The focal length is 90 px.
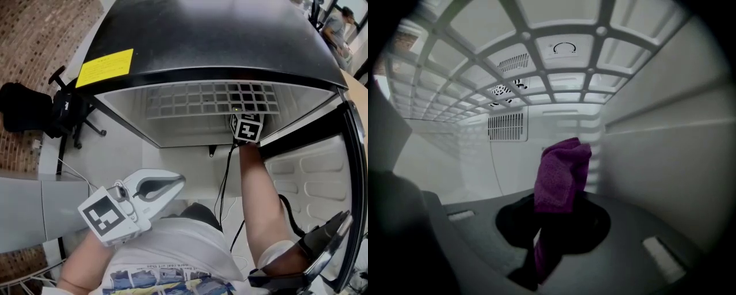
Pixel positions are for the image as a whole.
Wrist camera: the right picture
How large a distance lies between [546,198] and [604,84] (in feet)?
0.464

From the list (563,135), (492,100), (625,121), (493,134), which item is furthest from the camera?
(493,134)

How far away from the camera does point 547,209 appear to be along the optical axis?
0.062 m

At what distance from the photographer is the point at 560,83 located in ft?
0.397

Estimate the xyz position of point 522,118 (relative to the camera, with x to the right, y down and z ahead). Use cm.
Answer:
(-5.6, -4.7, 13.8)

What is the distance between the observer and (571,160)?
9.7cm

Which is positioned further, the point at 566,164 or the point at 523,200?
the point at 566,164

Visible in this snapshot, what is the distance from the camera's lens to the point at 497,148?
15.0cm

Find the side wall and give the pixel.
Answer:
(667,150)

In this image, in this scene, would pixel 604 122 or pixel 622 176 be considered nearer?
pixel 622 176

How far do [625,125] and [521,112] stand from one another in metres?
0.145

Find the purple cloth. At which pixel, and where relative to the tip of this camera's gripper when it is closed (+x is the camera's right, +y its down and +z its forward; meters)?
(563, 168), offset (0.015, -0.031, -0.021)

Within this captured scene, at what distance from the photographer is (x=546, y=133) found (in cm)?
13.3

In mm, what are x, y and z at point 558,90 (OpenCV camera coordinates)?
(3, -53, 73)

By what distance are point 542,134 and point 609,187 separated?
0.118m

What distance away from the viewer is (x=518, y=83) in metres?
0.124

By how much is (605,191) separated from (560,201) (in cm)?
6.7

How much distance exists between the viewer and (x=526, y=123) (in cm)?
13.8

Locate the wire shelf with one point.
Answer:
[541,64]

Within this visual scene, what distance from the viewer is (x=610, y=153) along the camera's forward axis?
88mm
